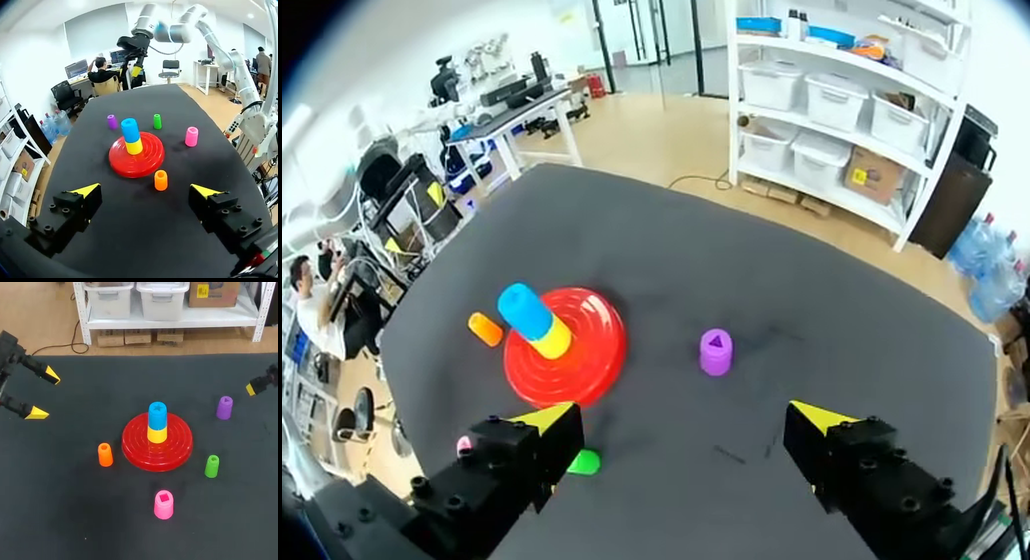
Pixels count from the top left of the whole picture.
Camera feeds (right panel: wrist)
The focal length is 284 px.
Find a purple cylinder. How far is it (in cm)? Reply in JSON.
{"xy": [717, 352], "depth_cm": 27.5}
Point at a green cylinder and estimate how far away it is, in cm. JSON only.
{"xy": [584, 463], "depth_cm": 23.8}
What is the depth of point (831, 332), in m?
0.33
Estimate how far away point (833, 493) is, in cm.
6.2
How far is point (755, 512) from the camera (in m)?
0.23
